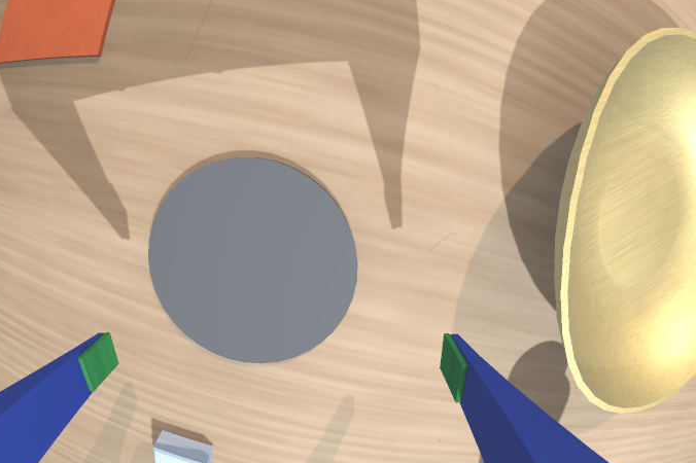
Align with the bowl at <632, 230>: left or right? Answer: My answer: right.
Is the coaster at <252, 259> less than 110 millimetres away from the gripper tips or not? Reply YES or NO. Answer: YES
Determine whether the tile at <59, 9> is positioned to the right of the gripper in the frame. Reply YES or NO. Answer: NO
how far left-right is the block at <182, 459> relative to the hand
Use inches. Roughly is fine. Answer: About 2 inches to the left.
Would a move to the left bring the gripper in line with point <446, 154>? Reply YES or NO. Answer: NO
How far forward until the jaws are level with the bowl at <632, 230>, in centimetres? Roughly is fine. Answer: Estimated 5 centimetres.
